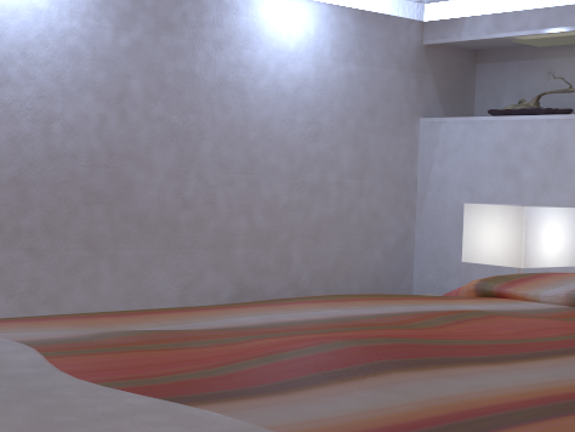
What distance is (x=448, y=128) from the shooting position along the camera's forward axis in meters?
3.83

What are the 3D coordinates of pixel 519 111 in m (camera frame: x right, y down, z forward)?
(0.80, -0.36, 3.65)

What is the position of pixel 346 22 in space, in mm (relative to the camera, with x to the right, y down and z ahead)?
(203, -665, 3687)

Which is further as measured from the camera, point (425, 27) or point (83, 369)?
point (425, 27)

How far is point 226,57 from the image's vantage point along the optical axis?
3381mm

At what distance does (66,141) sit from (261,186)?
698mm

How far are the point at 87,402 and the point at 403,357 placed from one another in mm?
437

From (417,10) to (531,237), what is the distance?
1.30 meters

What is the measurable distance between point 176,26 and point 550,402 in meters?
2.42

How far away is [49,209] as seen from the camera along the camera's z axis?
3.03 metres

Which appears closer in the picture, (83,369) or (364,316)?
(83,369)

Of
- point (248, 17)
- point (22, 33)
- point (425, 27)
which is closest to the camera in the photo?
point (22, 33)

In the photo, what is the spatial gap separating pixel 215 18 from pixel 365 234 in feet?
3.12

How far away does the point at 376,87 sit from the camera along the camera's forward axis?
379 cm

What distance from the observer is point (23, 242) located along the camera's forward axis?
2991mm

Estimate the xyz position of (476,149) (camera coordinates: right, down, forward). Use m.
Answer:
(0.66, -0.23, 3.72)

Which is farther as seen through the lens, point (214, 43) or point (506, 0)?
point (506, 0)

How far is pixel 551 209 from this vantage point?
295cm

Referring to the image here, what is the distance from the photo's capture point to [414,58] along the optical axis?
390 centimetres

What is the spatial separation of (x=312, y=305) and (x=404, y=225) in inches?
84.1

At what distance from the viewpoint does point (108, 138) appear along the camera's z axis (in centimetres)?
314

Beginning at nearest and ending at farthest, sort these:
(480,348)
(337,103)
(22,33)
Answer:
(480,348), (22,33), (337,103)

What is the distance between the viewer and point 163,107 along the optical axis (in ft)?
10.6
